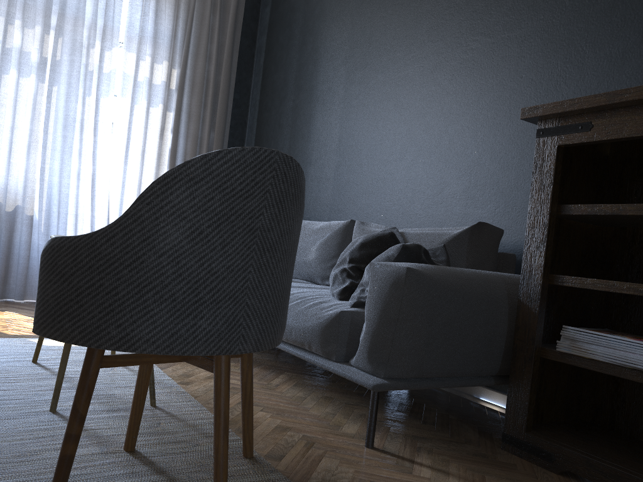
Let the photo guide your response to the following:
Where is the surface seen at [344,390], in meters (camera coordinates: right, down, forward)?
(0.10, 0.62, 2.48)

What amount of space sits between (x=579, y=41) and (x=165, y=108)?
3213 millimetres

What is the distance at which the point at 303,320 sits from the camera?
2.08 metres

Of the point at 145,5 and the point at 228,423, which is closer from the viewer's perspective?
the point at 228,423

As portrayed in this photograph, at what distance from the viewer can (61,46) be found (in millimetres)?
4061

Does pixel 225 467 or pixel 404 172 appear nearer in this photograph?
pixel 225 467

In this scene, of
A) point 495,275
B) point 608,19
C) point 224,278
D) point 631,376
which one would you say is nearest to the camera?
point 224,278

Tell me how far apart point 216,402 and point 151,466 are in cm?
35

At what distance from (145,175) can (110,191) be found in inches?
11.7

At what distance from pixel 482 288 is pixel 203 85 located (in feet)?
11.3

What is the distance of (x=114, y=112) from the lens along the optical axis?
4681mm

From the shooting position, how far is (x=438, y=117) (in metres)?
2.95

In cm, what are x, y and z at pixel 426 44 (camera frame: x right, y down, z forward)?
(58, -114, 309)

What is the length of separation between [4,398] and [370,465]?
122 cm

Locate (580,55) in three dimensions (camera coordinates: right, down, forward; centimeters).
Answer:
(106, -79, 227)

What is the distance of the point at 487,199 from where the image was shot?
8.56 feet

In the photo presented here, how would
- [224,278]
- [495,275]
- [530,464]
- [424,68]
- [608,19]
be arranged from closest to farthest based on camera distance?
[224,278] → [530,464] → [495,275] → [608,19] → [424,68]

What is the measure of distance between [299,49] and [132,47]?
1300 millimetres

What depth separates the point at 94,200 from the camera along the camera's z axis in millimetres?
4200

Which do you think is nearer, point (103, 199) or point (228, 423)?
point (228, 423)

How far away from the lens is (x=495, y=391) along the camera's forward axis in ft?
8.07

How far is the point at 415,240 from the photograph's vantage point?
2465 millimetres

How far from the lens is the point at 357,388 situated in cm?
254
